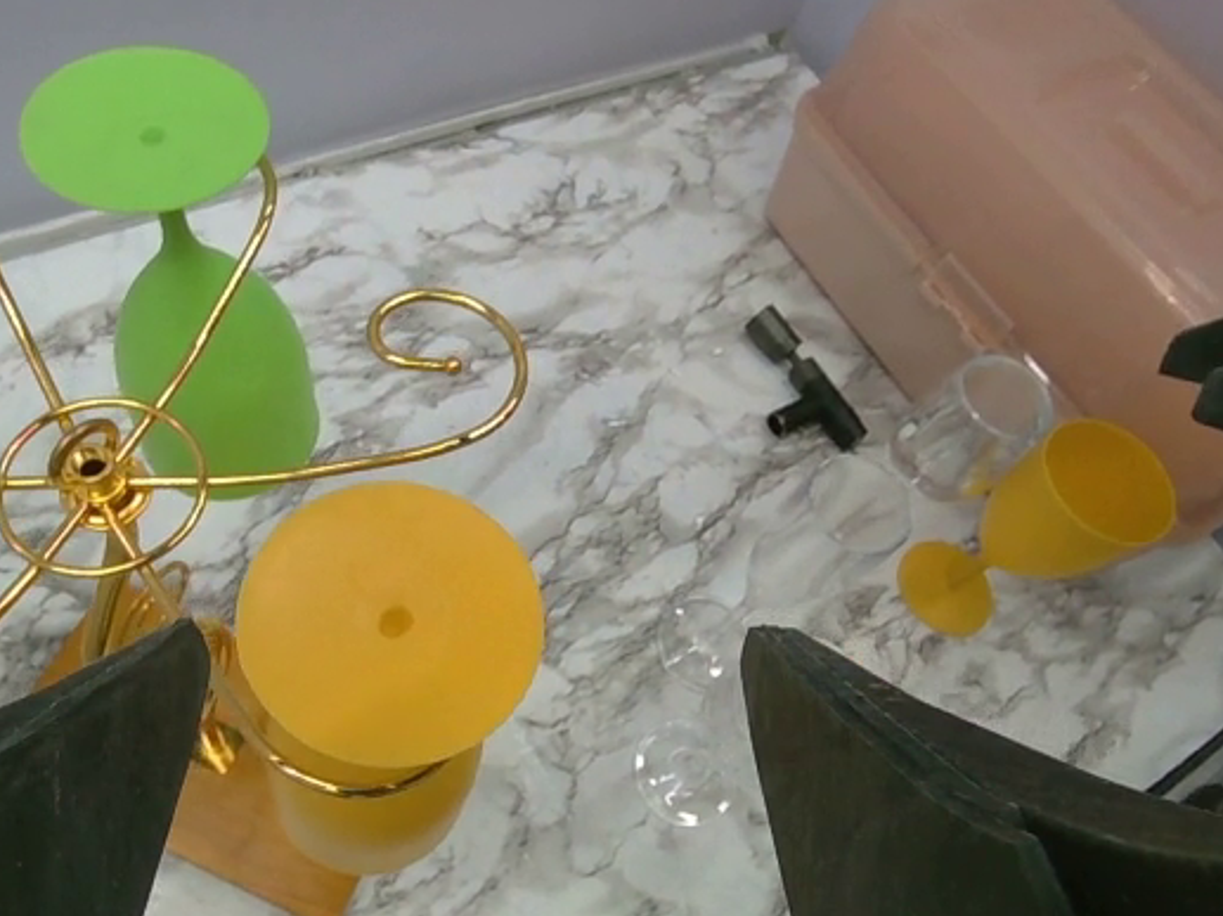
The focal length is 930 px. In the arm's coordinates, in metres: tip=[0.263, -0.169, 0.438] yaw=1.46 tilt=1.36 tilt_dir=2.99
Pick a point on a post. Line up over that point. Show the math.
Post: at (88, 462)
Going straight down, the gripper lands at: (435, 762)
Gap right in the picture ≈ -0.097 m
Gap up in the picture ≈ 0.083 m
Picture right, in the arm's axes = (cos(yaw), sin(yaw)) = (cos(1.46), sin(1.46)) = (0.111, 0.994)
Picture up, in the arm's axes = (-sin(yaw), cos(yaw)) = (-0.994, 0.111)
Move = gap right × picture right + gap up × picture up = -0.097 × (0.111, 0.994) + 0.083 × (-0.994, 0.111) = (-0.093, -0.087) m
Goal = tip + move = (0.263, -0.169) + (-0.093, -0.087) = (0.170, -0.256) m
Length of the move = √((-0.093)² + (-0.087)²) = 0.127 m
Already lined up (within 0.02 m)? 0.127 ≥ 0.02, so no
